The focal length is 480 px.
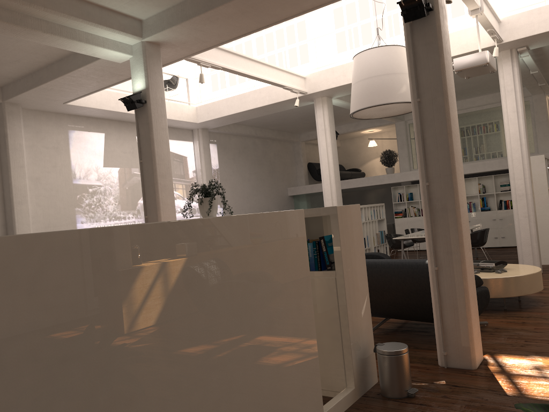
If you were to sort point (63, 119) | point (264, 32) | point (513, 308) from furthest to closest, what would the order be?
1. point (264, 32)
2. point (63, 119)
3. point (513, 308)

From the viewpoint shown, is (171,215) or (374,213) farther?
(374,213)

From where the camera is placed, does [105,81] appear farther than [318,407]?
Yes

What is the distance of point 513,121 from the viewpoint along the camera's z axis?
10.5m

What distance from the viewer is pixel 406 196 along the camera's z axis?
18.0 metres

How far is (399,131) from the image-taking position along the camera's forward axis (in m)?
18.5

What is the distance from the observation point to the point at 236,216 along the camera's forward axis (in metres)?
3.40

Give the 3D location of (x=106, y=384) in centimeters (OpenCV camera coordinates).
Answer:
(-86, 91, 243)

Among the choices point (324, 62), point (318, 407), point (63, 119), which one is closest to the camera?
point (318, 407)

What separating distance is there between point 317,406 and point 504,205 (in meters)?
14.3

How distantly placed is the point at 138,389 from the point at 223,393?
2.35 ft

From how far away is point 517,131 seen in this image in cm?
1044

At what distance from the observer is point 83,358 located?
7.68 ft

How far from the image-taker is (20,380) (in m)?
2.09

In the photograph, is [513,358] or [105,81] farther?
[105,81]

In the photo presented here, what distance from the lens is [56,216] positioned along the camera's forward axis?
11810 millimetres

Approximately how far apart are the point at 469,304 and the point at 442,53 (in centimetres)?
276

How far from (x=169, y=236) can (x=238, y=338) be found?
3.07ft

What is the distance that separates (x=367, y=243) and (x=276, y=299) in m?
11.0

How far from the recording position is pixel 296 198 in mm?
20756

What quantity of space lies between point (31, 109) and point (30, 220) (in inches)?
107

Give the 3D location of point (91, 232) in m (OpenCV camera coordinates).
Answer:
(-0.94, 0.13, 2.44)

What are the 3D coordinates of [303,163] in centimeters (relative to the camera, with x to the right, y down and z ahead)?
(130, -190, 2116)
